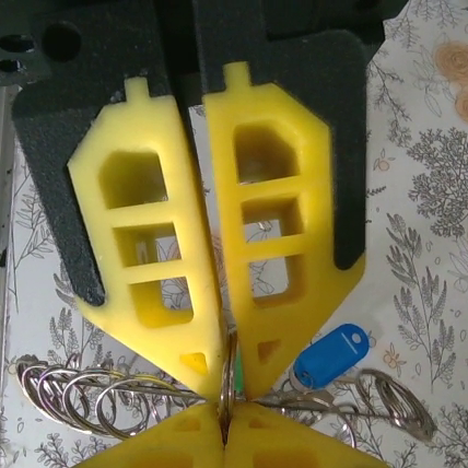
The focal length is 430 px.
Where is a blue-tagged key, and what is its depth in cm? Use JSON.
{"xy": [337, 352], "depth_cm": 23.0}
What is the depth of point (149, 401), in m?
0.226
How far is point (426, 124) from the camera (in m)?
0.301
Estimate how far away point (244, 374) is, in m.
0.085
